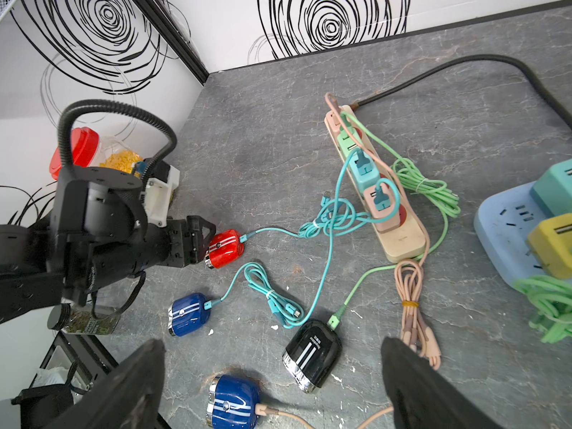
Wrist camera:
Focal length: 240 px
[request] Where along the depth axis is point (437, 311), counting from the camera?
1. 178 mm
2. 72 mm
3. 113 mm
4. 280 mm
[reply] 4.
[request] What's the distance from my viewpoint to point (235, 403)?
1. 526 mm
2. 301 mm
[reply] 2.
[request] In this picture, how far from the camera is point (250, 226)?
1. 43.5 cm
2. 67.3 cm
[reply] 1.
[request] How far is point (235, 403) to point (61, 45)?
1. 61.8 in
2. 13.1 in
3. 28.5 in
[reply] 3.
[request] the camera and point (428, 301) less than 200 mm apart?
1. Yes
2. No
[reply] 2.
